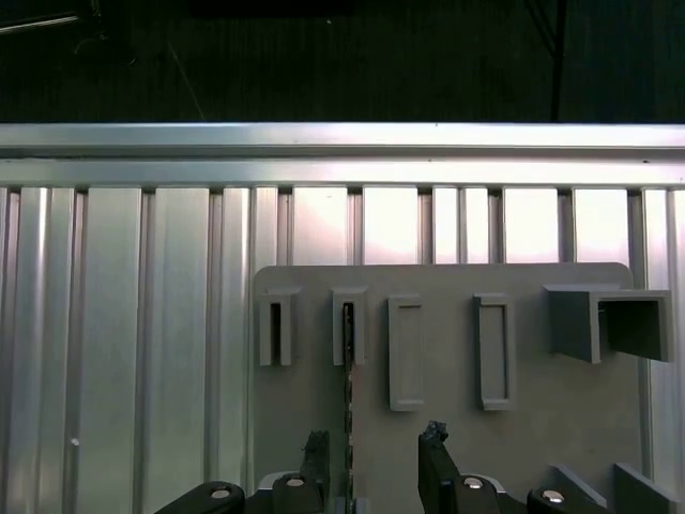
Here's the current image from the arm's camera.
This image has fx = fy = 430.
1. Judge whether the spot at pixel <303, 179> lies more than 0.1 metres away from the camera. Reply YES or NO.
YES
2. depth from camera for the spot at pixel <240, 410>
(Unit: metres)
Roughly 0.234 metres.
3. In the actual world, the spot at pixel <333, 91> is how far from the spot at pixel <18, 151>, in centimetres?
Roughly 92.0 centimetres in a straight line.
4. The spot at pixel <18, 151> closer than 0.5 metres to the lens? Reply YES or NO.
YES
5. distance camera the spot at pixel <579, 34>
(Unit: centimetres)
108.3 centimetres or so.
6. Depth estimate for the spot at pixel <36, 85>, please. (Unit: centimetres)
I'd say 108.2 centimetres.
